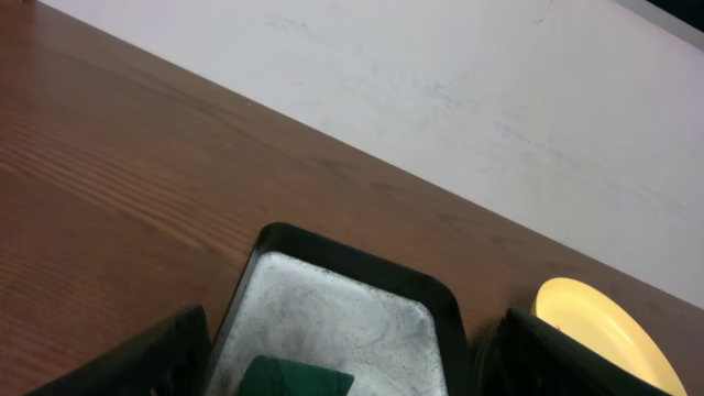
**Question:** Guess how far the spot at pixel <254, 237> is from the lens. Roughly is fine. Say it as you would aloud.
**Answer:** Thirteen inches.

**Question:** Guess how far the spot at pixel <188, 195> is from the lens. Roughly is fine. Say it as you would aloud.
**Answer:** Fourteen inches.

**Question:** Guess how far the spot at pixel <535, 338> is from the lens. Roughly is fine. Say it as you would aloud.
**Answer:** Three inches.

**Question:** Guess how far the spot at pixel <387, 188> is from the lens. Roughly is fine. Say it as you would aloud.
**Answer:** Twenty-one inches.

